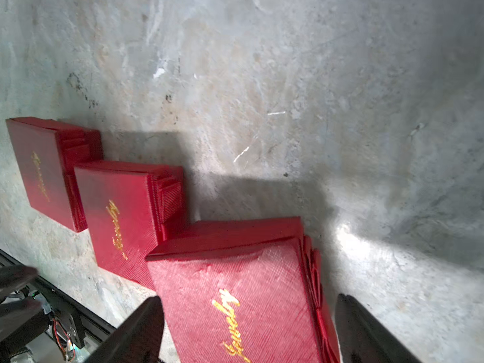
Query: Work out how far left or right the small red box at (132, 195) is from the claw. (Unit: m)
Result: Looks like 0.075 metres left.
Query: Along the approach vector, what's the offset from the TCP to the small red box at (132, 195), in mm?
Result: 66 millimetres.
